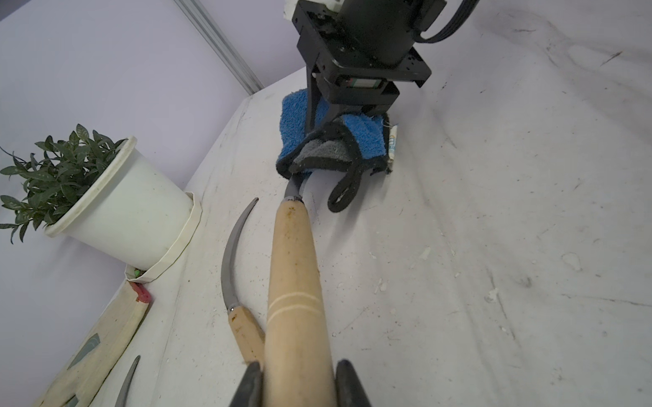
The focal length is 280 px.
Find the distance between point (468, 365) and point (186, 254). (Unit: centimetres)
about 37.8 cm
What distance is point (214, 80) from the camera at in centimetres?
about 68.7 cm
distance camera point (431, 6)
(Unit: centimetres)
about 17.7 cm
